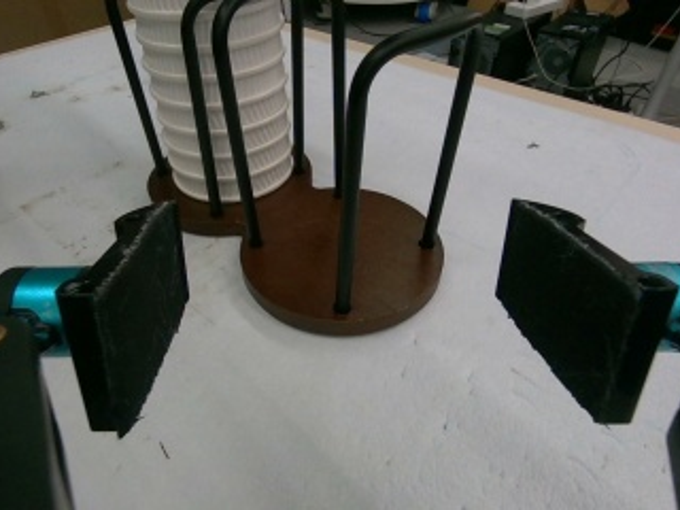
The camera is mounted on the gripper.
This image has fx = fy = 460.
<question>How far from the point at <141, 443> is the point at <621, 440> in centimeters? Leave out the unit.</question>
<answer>18.5</answer>
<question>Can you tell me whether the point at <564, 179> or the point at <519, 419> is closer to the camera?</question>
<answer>point at <519, 419></answer>
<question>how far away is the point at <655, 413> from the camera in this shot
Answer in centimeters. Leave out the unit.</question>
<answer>19.2</answer>
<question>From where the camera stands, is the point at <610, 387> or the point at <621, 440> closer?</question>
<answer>point at <610, 387></answer>
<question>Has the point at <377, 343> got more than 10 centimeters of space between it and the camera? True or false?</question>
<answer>True.</answer>
